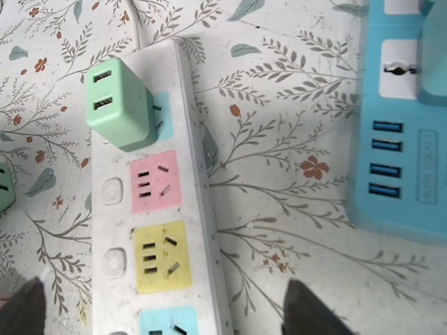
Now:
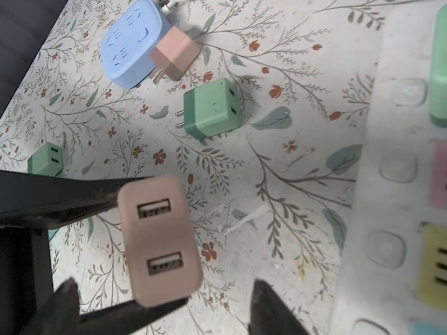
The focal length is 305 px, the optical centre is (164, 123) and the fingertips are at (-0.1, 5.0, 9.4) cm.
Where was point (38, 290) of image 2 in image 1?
out of view
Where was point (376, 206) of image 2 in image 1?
[104, 230]
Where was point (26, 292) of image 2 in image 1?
out of view
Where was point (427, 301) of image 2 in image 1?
[143, 291]
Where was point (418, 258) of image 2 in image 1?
[133, 260]
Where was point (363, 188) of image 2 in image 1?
[95, 219]
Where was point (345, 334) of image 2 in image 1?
out of view
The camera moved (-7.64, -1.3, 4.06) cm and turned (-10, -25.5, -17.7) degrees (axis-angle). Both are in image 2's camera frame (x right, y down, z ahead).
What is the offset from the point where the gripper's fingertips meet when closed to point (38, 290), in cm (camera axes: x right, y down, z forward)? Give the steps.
Same point in image 1: out of view, so can't triangulate
Depth by eye ≈ 15.1 cm
Right of the camera ≈ -6.2 cm
Down from the camera ≈ 7.8 cm
From the fingertips = (right, down, depth) − fingertips = (-6.2, 7.8, 15.1) − (-0.1, 5.0, 9.4) = (-6.1, 2.8, 5.7) cm
Between the fingers? no
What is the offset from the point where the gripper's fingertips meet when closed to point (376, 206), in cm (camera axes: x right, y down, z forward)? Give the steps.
Same point in image 1: (104, 230)
Lens distortion: small
Corrected for the turn = (104, 230) rotated by (10, 25.5, 17.7) degrees = (219, 171)
Shift in x = 219 − 376 = -157 px
Pixels from centre = 219 − 164 = 55 px
Depth = (focal length × move right − pixels from centre × move ahead) ÷ shift = (305 × (-7.64) − 55 × 4.06) ÷ (-157) = (-2330.2 − 223.3) ÷ (-157) = -2553.5 ÷ (-157) = 16.3 cm
Right of the camera ≈ 11.4 cm
Down from the camera ≈ 4.2 cm
From the fingertips = (right, down, depth) − fingertips = (11.4, 4.2, 16.3) − (-0.1, 5.0, 9.4) = (11.5, -0.8, 6.9) cm
Between the fingers? no
